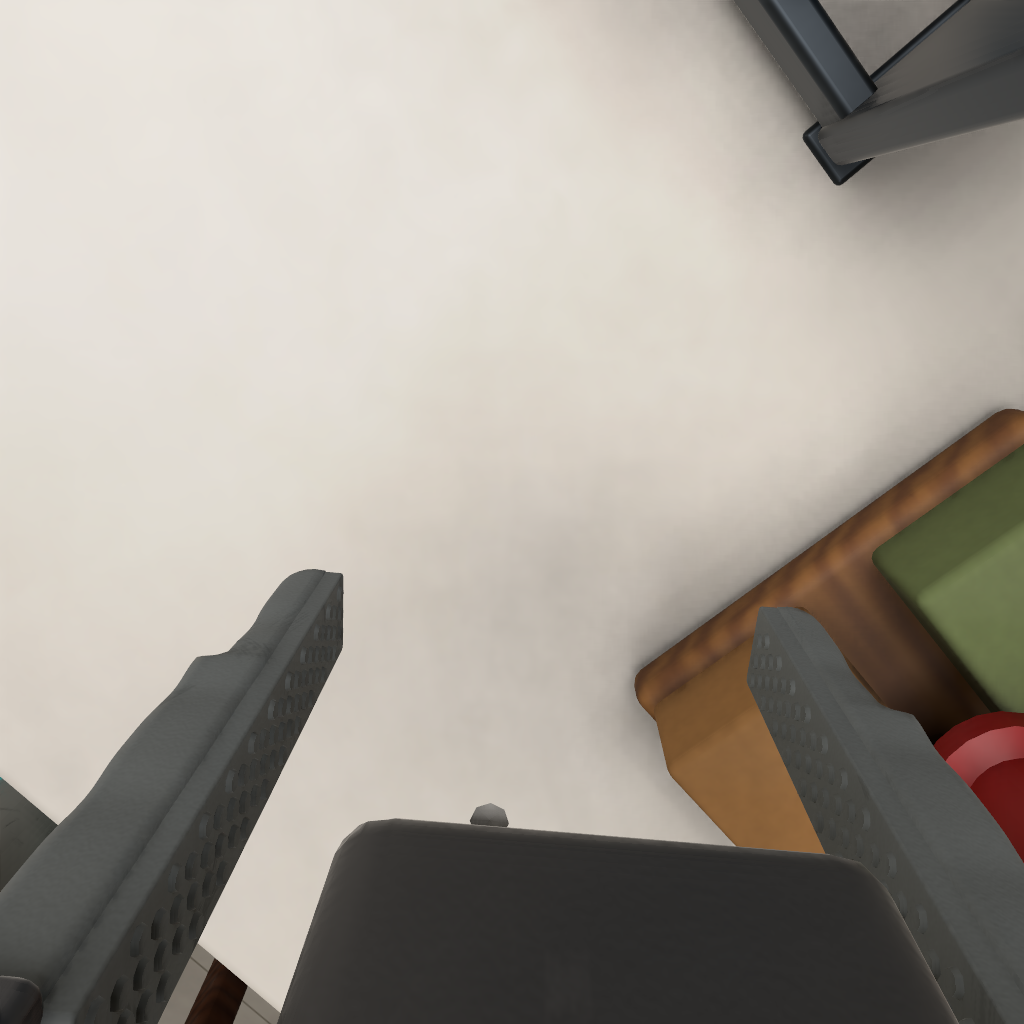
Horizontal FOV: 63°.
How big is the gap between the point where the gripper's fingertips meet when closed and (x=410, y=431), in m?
0.138

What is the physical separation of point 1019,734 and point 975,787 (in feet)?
0.065

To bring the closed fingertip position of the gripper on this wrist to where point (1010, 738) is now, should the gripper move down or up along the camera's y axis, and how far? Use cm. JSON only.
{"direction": "down", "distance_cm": 4.2}

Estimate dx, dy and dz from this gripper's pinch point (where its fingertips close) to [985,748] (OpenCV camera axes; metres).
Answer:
(0.129, 0.045, 0.075)

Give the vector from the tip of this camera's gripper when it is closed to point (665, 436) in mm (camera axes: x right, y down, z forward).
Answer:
(45, -49, 119)

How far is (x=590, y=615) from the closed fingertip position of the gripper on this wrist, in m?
0.143

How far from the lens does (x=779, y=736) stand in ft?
0.470

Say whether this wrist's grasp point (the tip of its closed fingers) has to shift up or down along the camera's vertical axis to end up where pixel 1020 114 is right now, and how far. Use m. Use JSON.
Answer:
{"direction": "up", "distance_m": 0.096}

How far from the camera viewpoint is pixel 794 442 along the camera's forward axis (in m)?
0.285

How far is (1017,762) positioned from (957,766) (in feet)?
0.051

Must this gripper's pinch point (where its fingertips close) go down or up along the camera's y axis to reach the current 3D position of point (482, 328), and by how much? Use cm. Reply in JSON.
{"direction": "up", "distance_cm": 8.3}

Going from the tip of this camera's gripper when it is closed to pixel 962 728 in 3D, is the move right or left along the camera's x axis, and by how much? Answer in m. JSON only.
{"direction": "right", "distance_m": 0.126}

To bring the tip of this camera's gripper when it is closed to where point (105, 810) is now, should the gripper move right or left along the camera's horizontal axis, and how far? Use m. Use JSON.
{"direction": "left", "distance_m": 0.052}

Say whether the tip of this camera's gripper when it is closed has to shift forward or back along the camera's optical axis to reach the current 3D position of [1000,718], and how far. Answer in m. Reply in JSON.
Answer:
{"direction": "forward", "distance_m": 0.079}

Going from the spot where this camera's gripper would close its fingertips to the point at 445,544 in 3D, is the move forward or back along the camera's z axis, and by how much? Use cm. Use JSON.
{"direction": "forward", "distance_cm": 13.4}

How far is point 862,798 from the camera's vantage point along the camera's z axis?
110mm

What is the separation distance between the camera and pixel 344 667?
318 mm

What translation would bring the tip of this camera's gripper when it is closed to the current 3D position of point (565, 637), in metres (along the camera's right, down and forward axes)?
(0.013, 0.024, 0.144)

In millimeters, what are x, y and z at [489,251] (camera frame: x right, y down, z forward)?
(-7, -84, 270)

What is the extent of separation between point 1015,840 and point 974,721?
0.037 meters
